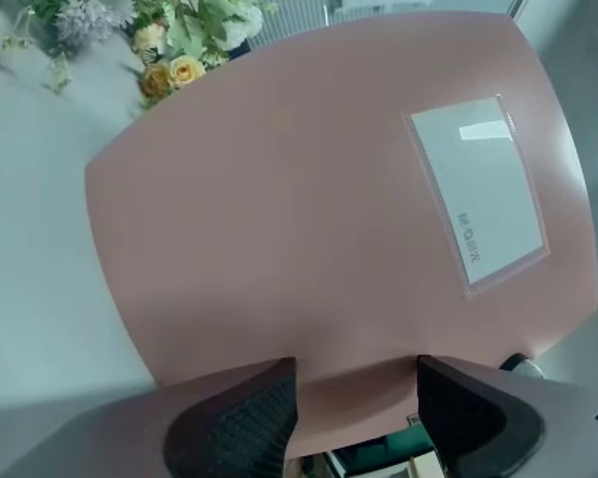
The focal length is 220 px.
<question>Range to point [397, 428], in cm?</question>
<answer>8.8 centimeters.</answer>
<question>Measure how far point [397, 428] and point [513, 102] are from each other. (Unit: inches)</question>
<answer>7.7 inches.</answer>
